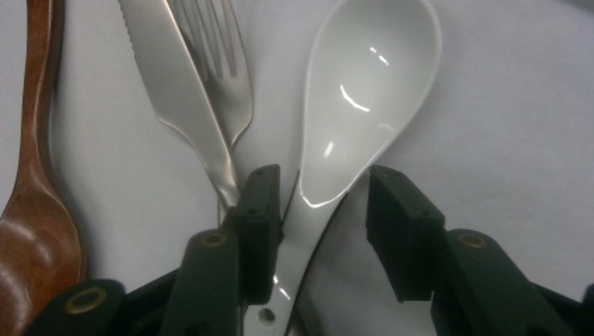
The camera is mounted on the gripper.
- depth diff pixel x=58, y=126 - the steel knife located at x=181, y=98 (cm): 2.2
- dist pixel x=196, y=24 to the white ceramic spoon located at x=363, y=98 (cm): 7.2
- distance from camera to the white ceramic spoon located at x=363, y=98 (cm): 10.0
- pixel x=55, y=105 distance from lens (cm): 13.4
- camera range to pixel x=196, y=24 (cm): 11.8
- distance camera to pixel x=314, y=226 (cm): 10.1
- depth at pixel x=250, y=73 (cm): 12.2
